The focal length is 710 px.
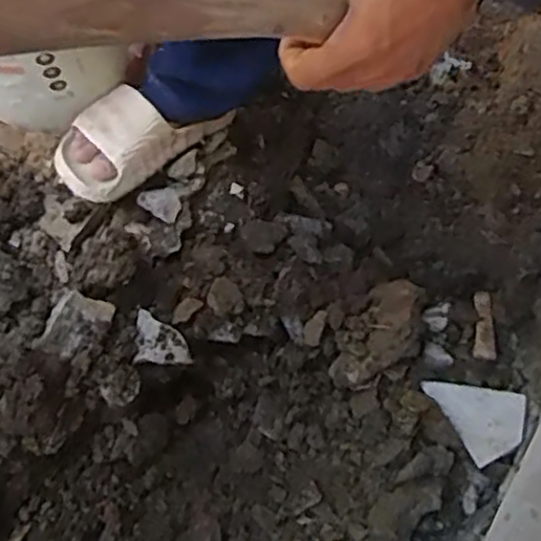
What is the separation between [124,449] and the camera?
0.93m

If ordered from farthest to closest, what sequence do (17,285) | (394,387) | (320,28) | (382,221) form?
(382,221)
(394,387)
(17,285)
(320,28)

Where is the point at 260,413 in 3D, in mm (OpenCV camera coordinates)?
(-14, 194, 981)

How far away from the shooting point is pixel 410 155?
1203mm

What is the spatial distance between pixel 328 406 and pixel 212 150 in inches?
15.45

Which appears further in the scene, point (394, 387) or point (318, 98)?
point (318, 98)

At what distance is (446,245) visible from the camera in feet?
3.61

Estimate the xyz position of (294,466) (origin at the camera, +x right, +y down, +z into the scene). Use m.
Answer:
(0.031, 0.260, 0.965)

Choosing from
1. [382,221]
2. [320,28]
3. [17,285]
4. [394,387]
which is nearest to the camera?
[320,28]

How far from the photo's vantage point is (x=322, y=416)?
974mm

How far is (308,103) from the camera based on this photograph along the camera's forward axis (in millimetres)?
1175

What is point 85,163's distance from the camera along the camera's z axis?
0.90m

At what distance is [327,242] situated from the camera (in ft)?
3.41

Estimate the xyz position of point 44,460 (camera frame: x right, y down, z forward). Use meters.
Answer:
(-0.282, 0.237, 0.889)

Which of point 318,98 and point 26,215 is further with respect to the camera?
point 318,98

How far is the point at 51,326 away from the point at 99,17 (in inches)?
23.09

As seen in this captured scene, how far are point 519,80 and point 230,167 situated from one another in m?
0.50

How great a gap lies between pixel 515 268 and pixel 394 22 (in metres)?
0.66

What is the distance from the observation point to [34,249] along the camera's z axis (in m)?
0.91

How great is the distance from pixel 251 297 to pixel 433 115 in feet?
1.61

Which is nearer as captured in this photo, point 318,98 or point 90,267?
point 90,267

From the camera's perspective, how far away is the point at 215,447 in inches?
39.16

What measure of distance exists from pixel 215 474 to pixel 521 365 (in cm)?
43.0
